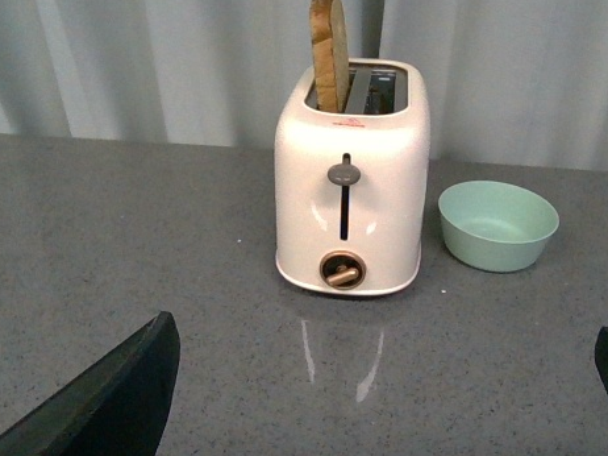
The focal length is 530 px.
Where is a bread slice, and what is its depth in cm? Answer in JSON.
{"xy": [329, 44], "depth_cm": 42.6}
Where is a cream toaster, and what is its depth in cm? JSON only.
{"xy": [350, 166], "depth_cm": 38.2}
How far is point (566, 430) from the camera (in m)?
0.363
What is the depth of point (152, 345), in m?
0.088
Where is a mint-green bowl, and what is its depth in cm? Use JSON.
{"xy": [499, 226], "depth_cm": 58.8}
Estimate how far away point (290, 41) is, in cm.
66.2
